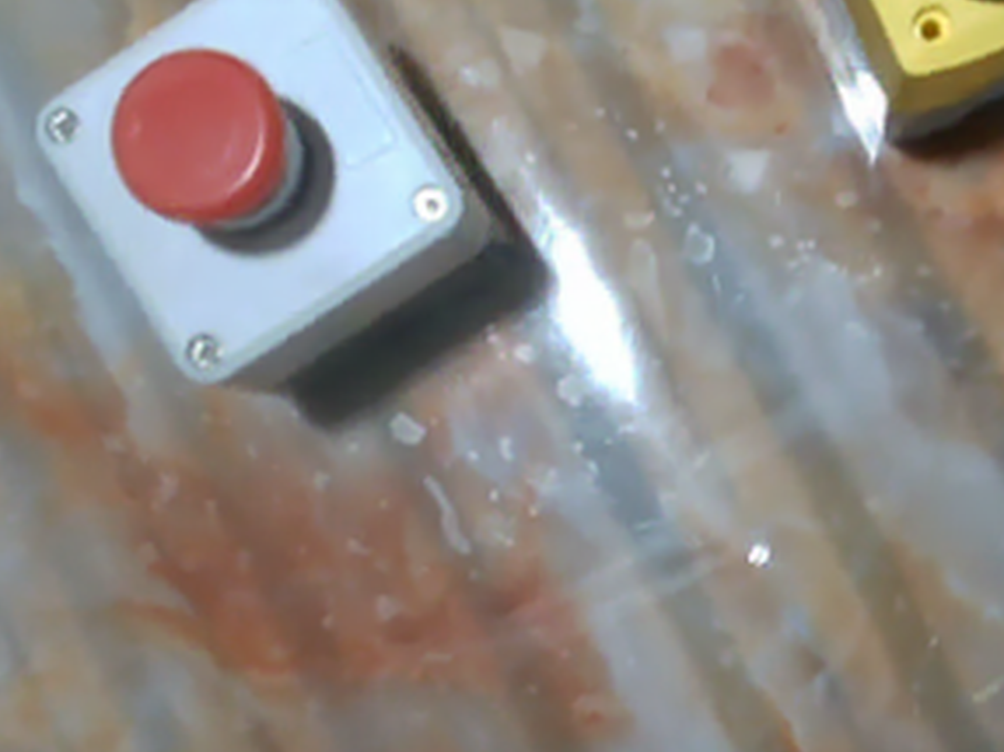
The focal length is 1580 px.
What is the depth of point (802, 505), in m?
0.398
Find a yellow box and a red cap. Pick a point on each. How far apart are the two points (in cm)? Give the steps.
Yellow box: at (956, 47), depth ≈ 33.3 cm
Red cap: at (204, 127), depth ≈ 31.2 cm
Offset in the image plane ≈ 15.3 cm
Depth offset = 33.3 - 31.2 = 2.1 cm
Total distance = √(offset in the image plane² + depth offset²) = √(15.3² + 2.1²) = 15.4 cm
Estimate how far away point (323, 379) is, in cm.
40.8
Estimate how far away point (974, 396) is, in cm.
39.6
